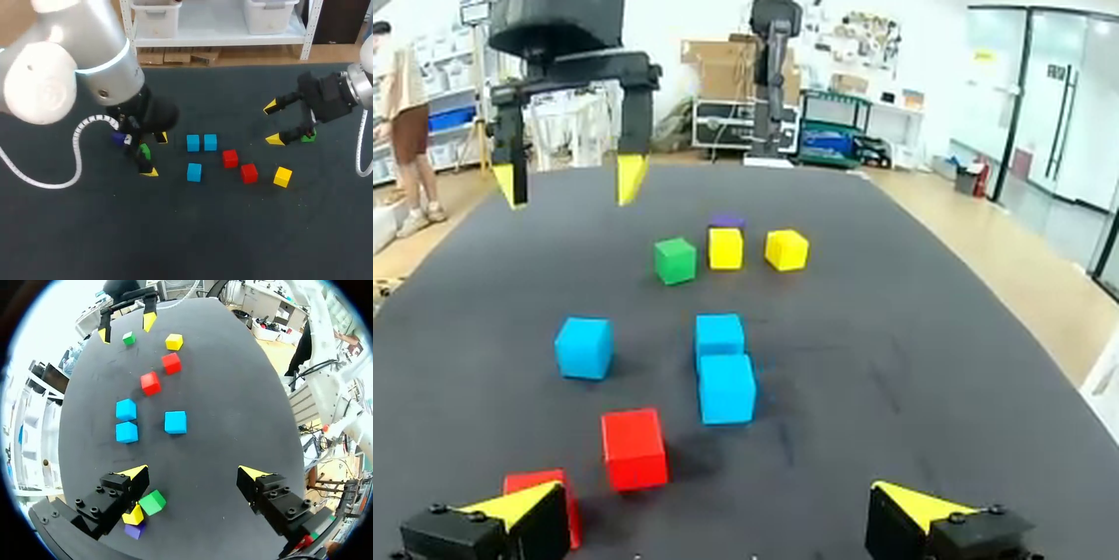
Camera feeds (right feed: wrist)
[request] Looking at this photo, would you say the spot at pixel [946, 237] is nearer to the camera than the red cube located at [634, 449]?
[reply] nope
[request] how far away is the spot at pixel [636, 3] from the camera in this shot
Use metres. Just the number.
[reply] 3.31
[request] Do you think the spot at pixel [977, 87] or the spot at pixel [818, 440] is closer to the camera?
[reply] spot at pixel [818, 440]
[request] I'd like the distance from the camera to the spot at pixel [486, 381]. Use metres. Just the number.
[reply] 0.25
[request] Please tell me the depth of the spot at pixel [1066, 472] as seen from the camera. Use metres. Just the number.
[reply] 0.21
